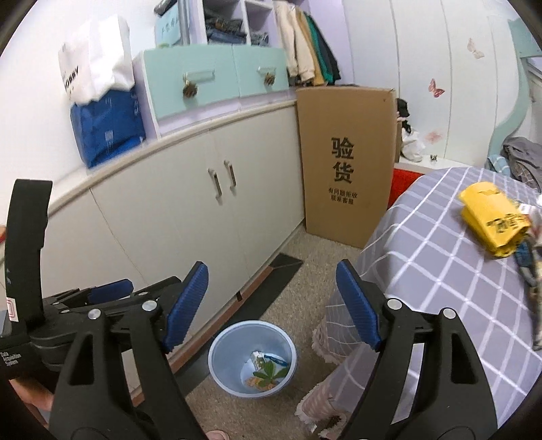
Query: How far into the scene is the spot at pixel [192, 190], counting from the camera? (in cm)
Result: 58.3 centimetres
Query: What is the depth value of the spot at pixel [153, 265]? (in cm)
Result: 51.8 centimetres
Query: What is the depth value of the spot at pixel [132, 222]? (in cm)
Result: 44.4 centimetres
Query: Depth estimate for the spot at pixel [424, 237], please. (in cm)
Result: 16.5 centimetres
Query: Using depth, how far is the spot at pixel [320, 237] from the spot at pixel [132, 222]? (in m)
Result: 1.020 metres
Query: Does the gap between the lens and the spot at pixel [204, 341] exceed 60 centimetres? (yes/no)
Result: yes
